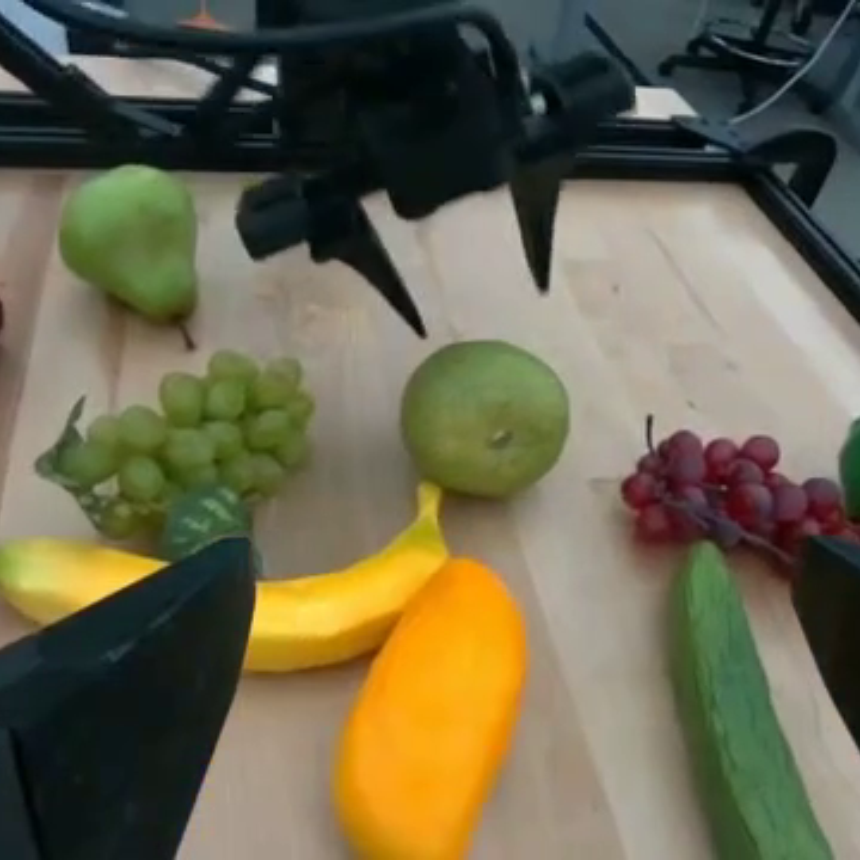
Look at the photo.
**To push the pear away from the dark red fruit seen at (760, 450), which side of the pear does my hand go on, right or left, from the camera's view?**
Right

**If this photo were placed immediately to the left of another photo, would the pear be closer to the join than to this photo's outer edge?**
No

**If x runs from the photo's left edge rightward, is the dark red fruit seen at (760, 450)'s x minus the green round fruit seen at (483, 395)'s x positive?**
Yes

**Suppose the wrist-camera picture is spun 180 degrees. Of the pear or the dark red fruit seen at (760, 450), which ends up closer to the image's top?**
The dark red fruit

